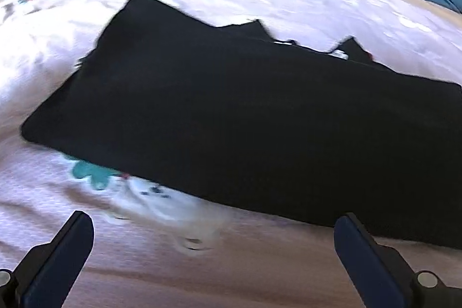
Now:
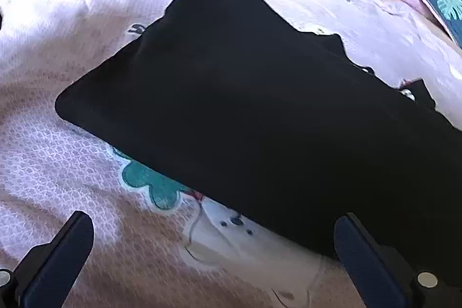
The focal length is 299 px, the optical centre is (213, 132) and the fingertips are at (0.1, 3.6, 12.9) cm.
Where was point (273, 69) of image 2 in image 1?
[188, 66]
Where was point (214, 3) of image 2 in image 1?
[136, 25]
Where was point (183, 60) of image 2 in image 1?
[111, 78]
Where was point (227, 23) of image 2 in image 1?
[147, 38]
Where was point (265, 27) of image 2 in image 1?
[183, 33]
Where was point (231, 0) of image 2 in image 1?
[150, 19]
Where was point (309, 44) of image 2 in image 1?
[229, 35]
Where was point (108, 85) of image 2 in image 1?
[59, 110]
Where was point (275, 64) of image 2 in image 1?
[191, 62]
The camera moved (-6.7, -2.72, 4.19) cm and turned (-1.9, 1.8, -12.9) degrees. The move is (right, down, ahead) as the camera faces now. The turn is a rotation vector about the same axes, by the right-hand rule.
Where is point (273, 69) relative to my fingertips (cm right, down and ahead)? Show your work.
Match in image 1: (188, 66)
Lens distortion: small
With the camera's turn undone = (188, 66) rotated by (1.9, -1.8, 12.9) degrees = (195, 50)
Parallax in x = 195 - 273 = -78 px
Pixels from centre = 195 - 213 = -18 px
Depth = (focal length * move right - pixels from centre * move ahead) / parallax = (299 * (-6.7) - (-18) * 4.19) / (-78) = (-2003.3 - (-75.42)) / (-78) = -1927.88 / (-78) = 24.7 cm
Right of the camera = (x - centre x) * depth / focal length = (273 - 213) * 24.7 / 299 = 5.0 cm
Down from the camera = (y - centre y) * depth / focal length = (69 - 132) * 24.7 / 299 = -5.2 cm
Offset = (right, down, depth) - fingertips = (5.0, -5.2, 24.7) - (0.1, 3.6, 12.9) = (4.9, -8.8, 11.8) cm
Between the fingers? no
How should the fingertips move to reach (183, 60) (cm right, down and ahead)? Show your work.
Match in image 1: (111, 78)
Lens distortion: too large to triangulate
Estimated depth ~ 21.4 cm
Right of the camera ~ -2.3 cm
Down from the camera ~ -5.3 cm
Offset = (right, down, depth) - fingertips = (-2.3, -5.3, 21.4) - (0.1, 3.6, 12.9) = (-2.4, -8.9, 8.5) cm
Between the fingers? no
